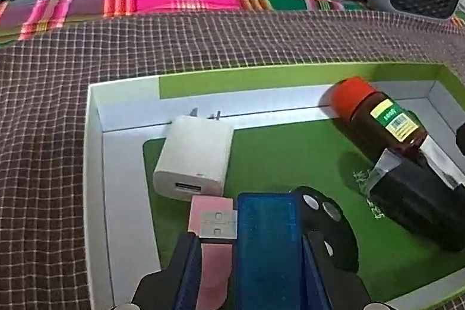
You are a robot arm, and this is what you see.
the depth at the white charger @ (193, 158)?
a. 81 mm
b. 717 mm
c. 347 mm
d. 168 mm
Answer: d
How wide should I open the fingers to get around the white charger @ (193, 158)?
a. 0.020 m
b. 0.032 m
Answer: b
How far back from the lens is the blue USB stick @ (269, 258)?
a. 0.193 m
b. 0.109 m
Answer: b
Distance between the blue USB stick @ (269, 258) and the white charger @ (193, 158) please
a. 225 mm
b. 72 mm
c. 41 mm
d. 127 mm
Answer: b
